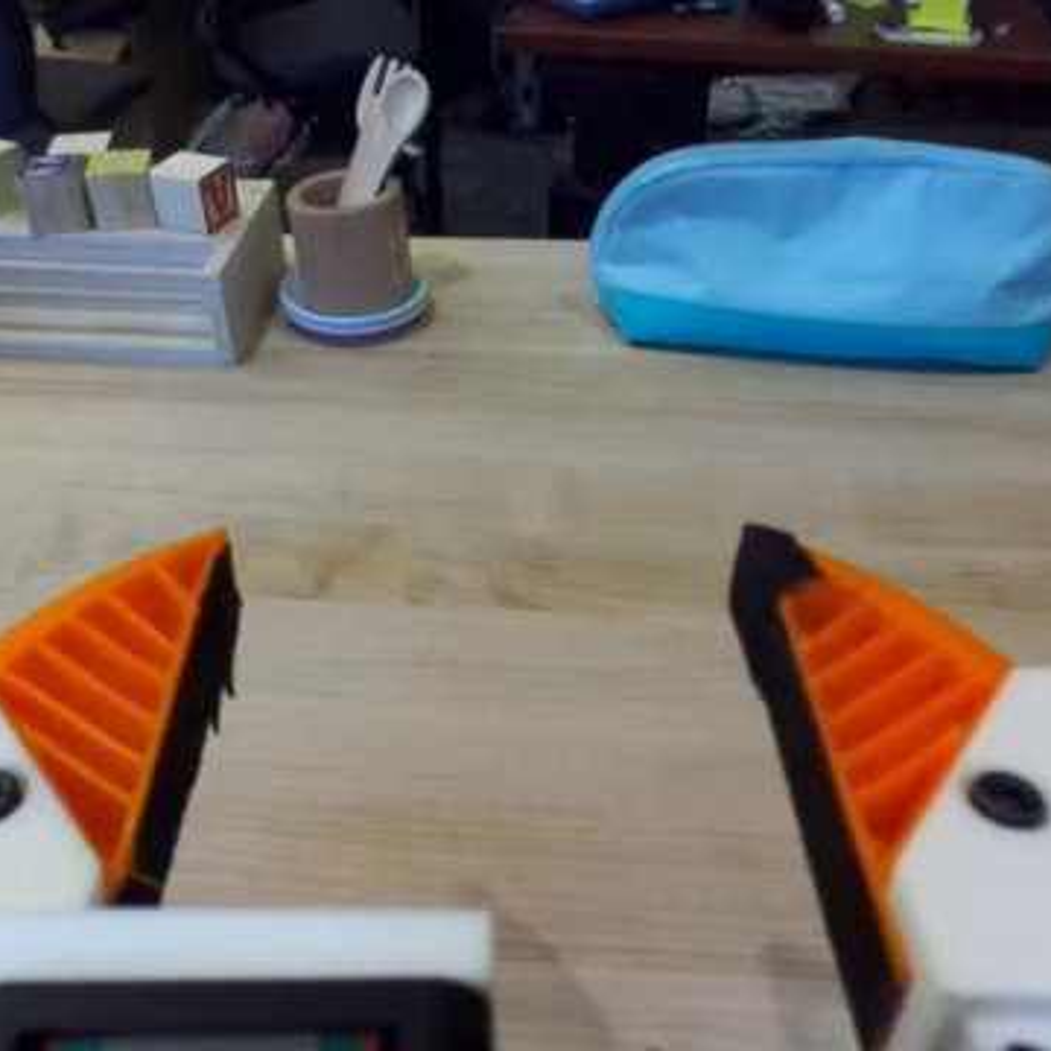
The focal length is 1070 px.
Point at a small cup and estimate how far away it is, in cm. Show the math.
Location: (351, 237)
Opposite edges: (296, 251), (406, 235)
Size in the image = √((406 − 296)² + (251 − 235)²) = 111 px
Real size ≈ 5.5 cm
Depth = focal length × real size ÷ size in the image = 1070 × 5.5 ÷ 111 = 53.0 cm
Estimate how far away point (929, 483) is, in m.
0.46
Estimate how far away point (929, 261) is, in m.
0.50
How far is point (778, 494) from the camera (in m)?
0.45
